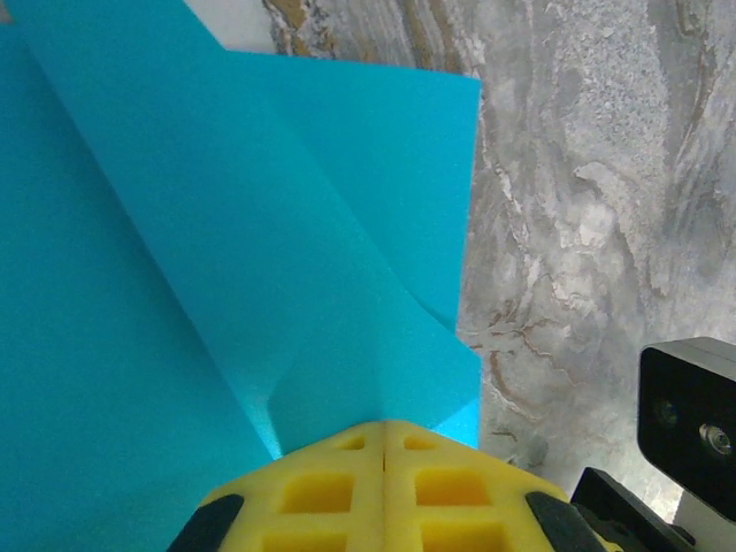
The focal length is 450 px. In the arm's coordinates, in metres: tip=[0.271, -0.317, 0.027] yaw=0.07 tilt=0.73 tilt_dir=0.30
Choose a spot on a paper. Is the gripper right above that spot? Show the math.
Paper: at (231, 230)
Spot straight below the gripper: (350, 424)
Error right in the image ~ -0.024 m
Error up in the image ~ 0.047 m
Image right, in the arm's axes = (cos(yaw), sin(yaw)) = (cos(0.07), sin(0.07)) = (0.998, 0.070)
Image up, in the arm's axes = (-sin(yaw), cos(yaw)) = (-0.070, 0.998)
Move = error right * image right + error up * image up = -0.024 * (0.998, 0.070) + 0.047 * (-0.070, 0.998) = (-0.027, 0.045) m
New position = tip + move = (0.271, -0.317) + (-0.027, 0.045) = (0.244, -0.272) m
Distance to move = sqrt((-0.027)**2 + 0.045**2) = 0.052 m
Lined up (within 0.02 m)? 0.052 >= 0.02, so no
